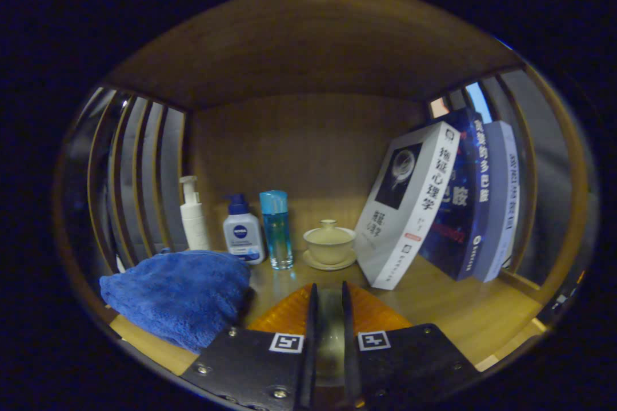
**Q: distance between the blue-capped bottle at (x=241, y=230) and the lidded cream tea bowl at (x=329, y=245)? In mm, please. Tell me briefly.**
Close to 144 mm.

**Measured side to side, is the lidded cream tea bowl larger than 30 mm?**
yes

**Would you say the wooden countertop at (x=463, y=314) or the white pump bottle at (x=193, y=214) is farther from the camera? Answer in a sentence.**
The white pump bottle is further.

**Give me the direct distance from the wooden countertop to the white pump bottle at (x=193, y=214). In mm, please. Tell me briefly.**
415 mm or so.

**How far from the camera would you say the blue-capped bottle at (x=241, y=230) is? In mm, please. Tell me briefly.**
Approximately 274 mm.

